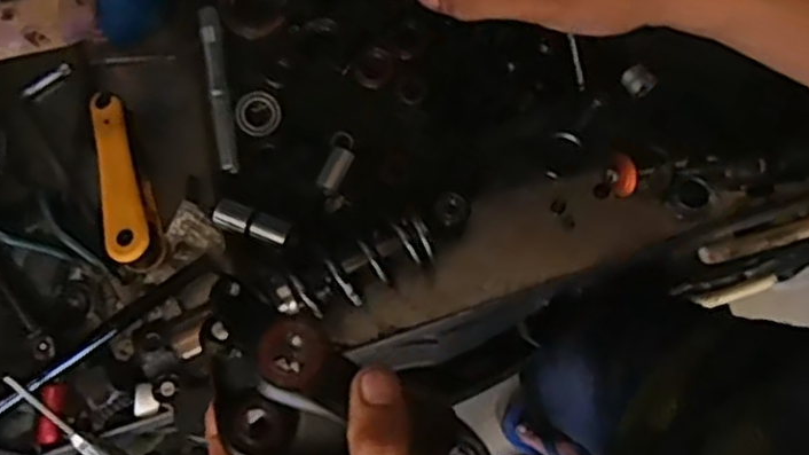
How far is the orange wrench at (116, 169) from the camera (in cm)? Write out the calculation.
Edge pixels: (113, 95), (130, 265)
Actual span parallel to the image plane: about 11.9 cm
Span in pixels = sqrt((130 - 113)^2 + (265 - 95)^2) = 171 px
Focal length: about 820 px
Distance from the camera = focal length * actual span / span in pixels = 820 * 11.9 / 171 = 57.1 cm
